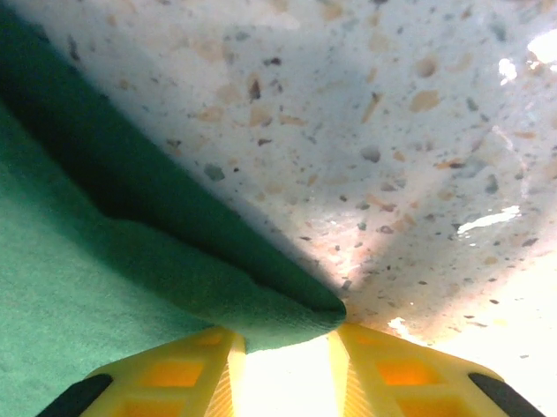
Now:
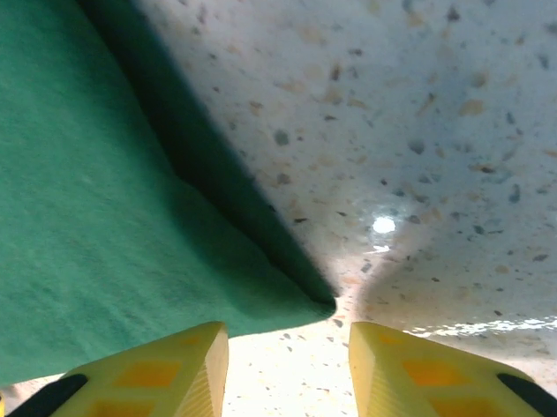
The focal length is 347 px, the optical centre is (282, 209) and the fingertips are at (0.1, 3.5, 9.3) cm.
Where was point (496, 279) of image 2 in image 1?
[486, 271]
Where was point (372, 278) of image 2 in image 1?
[355, 293]
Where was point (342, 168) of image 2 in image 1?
[293, 192]
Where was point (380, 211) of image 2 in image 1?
[347, 228]
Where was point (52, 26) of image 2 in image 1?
out of view
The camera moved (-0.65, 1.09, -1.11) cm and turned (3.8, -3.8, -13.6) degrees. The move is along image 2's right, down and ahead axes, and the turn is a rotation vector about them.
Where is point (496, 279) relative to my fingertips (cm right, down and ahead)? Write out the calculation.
Same point in image 1: (486, 271)
Lens distortion: small
Corrected for the turn = (486, 271) rotated by (-3.8, 3.8, 13.6) degrees = (498, 350)
Parallax in y = 350 - 279 = 71 px
Pixels from centre = 350 - 209 = 141 px
Depth = (focal length * move down - pixels from centre * move ahead) / parallax = (347 * 1.09 - 141 * (-1.11)) / 71 = (378.23 - (-156.51)) / 71 = 534.74 / 71 = 7.5 cm
Right of the camera = (x - centre x) * depth / focal length = (496 - 282) * 7.5 / 347 = 4.6 cm
Down from the camera = (y - centre y) * depth / focal length = (279 - 209) * 7.5 / 347 = 1.5 cm
From the fingertips = (right, down, depth) - fingertips = (4.6, 1.5, 7.5) - (0.1, 3.5, 9.3) = (4.5, -2.0, -1.8) cm
Would closing now pinch that exact spot? no
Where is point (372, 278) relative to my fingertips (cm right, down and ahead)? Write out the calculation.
Same point in image 1: (355, 293)
Lens distortion: small
Corrected for the turn = (355, 293) rotated by (-3.8, 3.8, 13.6) degrees = (355, 337)
Parallax in y = 337 - 278 = 59 px
Pixels from centre = 337 - 209 = 128 px
Depth = (focal length * move down - pixels from centre * move ahead) / parallax = (347 * 1.09 - 128 * (-1.11)) / 59 = (378.23 - (-142.08)) / 59 = 520.31 / 59 = 8.8 cm
Right of the camera = (x - centre x) * depth / focal length = (372 - 282) * 8.8 / 347 = 2.3 cm
Down from the camera = (y - centre y) * depth / focal length = (278 - 209) * 8.8 / 347 = 1.7 cm
From the fingertips = (right, down, depth) - fingertips = (2.3, 1.7, 8.8) - (0.1, 3.5, 9.3) = (2.2, -1.8, -0.5) cm
Would closing now pinch that exact spot? maybe
